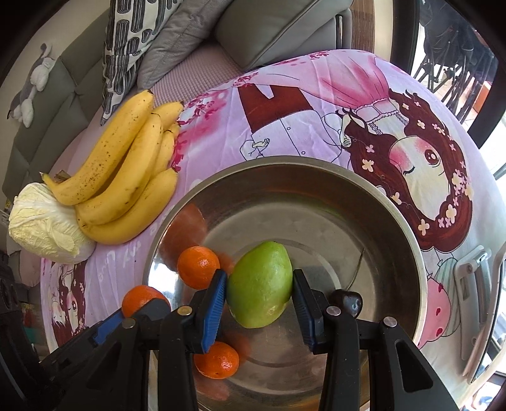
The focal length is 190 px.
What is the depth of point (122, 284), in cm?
19.5
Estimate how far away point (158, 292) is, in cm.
12.9
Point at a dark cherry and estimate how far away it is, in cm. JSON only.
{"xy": [350, 301], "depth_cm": 11.6}
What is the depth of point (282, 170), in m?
0.149
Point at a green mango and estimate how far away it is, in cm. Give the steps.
Location: (259, 286)
Edge pixels: (227, 284), (292, 284)
Span in pixels = 292 - 227 = 65 px
Physical span ≈ 3.7 cm
Distance from the camera = focal length × physical span / span in pixels = 190 × 3.7 / 65 = 10.8 cm
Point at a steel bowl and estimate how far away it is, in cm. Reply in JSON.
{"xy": [338, 227], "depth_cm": 14.9}
